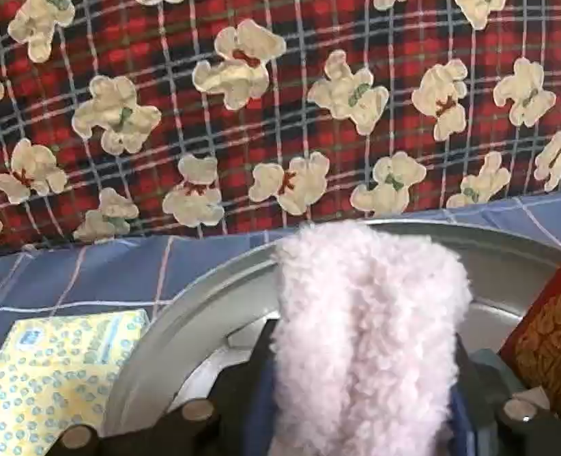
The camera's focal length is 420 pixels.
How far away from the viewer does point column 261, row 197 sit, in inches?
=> ~15.4 inches
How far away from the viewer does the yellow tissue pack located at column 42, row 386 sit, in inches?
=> ~6.5 inches
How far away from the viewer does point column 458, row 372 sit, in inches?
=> ~3.4 inches
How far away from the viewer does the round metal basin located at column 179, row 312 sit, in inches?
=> ~7.9 inches
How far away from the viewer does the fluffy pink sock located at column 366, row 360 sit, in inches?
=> ~3.6 inches
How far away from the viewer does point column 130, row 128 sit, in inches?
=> ~13.0 inches
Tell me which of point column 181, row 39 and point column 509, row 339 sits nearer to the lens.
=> point column 509, row 339
